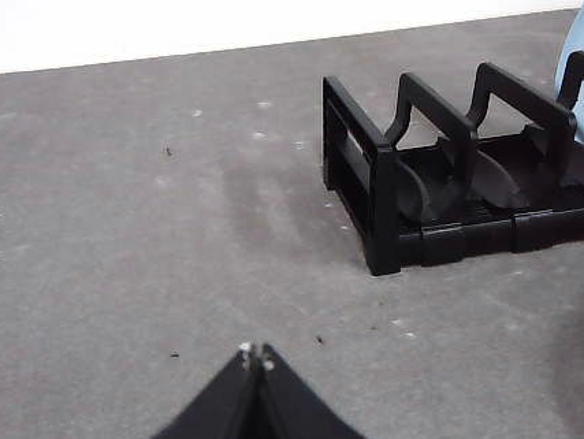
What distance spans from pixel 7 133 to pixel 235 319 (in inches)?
13.87

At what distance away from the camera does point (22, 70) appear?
0.726 m

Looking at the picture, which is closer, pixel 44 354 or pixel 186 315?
pixel 44 354

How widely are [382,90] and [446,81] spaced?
66 millimetres

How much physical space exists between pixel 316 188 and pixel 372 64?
28.1cm

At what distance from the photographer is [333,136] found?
0.416 meters

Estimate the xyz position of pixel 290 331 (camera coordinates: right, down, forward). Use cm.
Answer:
(-0.1, 5.7, 31.3)

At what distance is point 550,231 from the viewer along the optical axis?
36.5cm

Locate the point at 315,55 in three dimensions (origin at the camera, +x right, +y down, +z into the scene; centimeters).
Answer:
(2.6, -18.6, 71.6)

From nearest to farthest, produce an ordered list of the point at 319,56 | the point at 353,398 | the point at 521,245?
1. the point at 353,398
2. the point at 521,245
3. the point at 319,56

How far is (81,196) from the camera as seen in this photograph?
1.461 feet

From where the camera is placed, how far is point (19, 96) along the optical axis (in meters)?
0.643

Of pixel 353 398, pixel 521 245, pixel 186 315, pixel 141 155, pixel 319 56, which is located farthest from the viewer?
pixel 319 56

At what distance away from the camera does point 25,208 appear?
1.417 feet

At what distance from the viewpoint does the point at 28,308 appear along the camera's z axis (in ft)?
1.101

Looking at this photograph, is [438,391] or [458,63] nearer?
[438,391]

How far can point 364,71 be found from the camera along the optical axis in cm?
65.6

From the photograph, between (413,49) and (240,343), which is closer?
(240,343)

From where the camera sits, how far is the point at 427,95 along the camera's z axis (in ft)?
1.261

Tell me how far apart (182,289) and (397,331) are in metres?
0.121

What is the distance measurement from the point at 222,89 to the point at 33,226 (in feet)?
0.911

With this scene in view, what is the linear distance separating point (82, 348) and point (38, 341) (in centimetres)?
2.5

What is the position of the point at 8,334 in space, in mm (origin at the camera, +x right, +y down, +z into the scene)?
(-148, 60, 318)
